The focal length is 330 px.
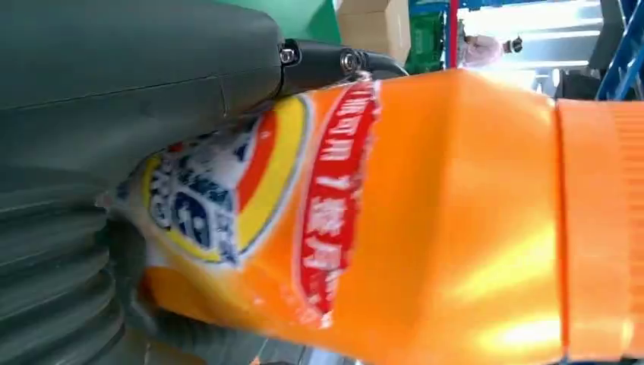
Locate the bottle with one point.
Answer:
(425, 214)

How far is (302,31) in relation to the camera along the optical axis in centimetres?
62.1
